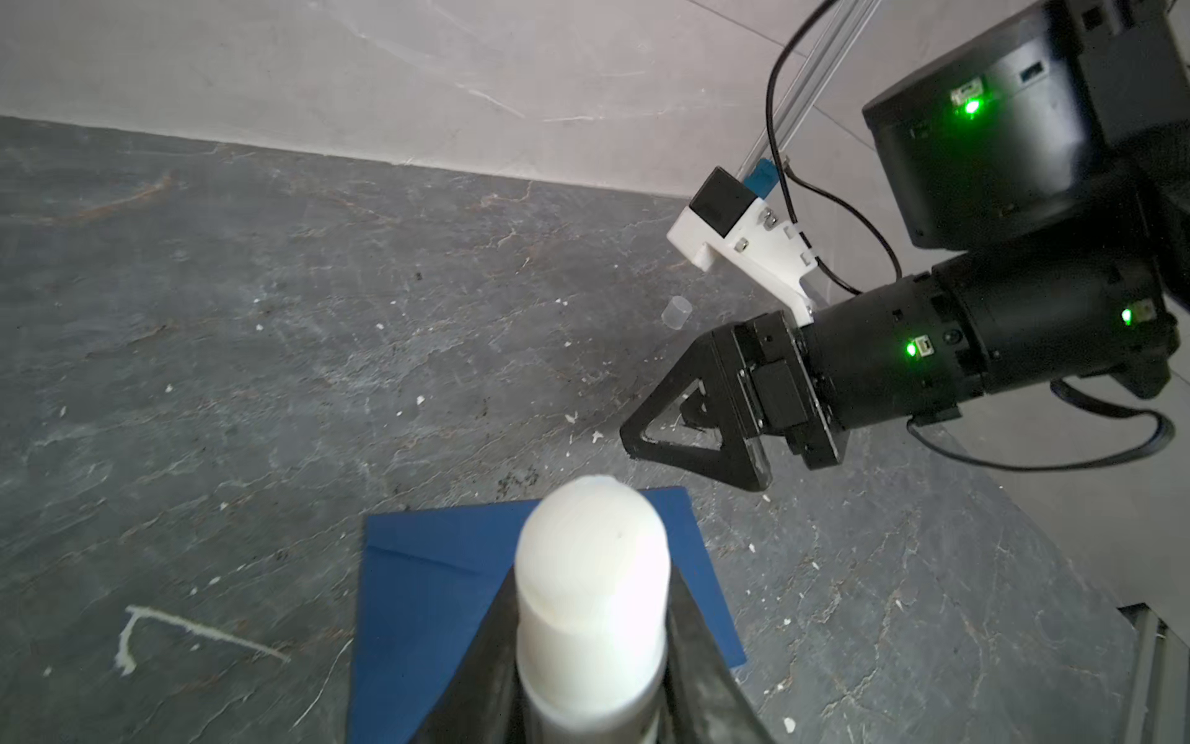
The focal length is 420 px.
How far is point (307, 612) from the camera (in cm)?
20.0
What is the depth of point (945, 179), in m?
0.148
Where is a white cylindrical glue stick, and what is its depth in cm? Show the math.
Pixel: (592, 549)
Opposite edges: (519, 610), (665, 610)
Size in the image = 665 - 519 = 146 px
Real size ≈ 2.1 cm
Distance from the camera = focal length * real size / size in the image = 420 * 2.1 / 146 = 6.0 cm
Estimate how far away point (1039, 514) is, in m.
0.528
